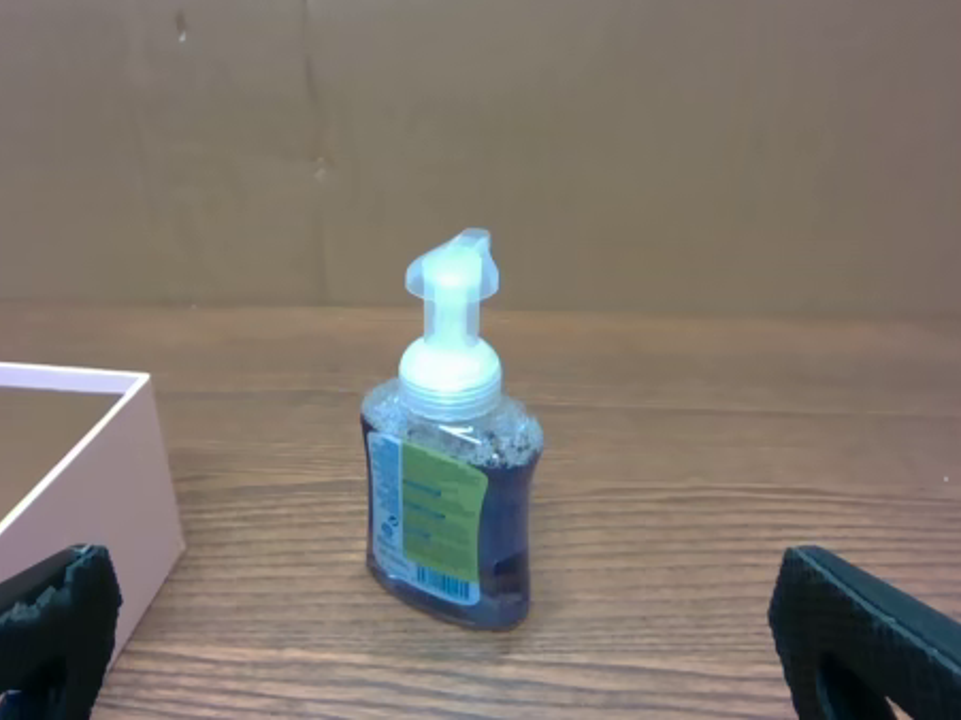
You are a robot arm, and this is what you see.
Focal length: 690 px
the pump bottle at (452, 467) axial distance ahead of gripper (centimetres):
16
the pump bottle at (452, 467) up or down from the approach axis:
down
